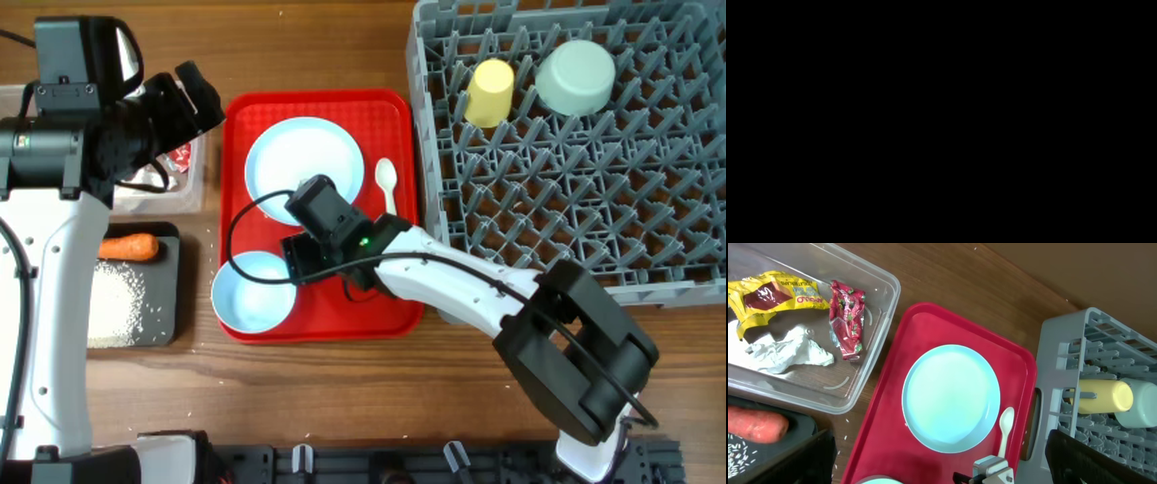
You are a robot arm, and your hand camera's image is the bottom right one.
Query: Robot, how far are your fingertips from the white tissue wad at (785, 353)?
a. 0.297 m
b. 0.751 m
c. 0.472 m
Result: a.
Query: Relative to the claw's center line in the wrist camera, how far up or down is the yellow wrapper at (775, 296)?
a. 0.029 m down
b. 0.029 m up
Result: b.
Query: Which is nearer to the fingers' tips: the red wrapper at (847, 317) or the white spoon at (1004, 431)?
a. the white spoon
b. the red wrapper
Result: b.
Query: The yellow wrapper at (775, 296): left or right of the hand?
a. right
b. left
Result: b.
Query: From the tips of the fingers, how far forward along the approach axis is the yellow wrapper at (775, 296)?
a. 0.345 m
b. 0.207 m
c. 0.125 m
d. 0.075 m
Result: b.
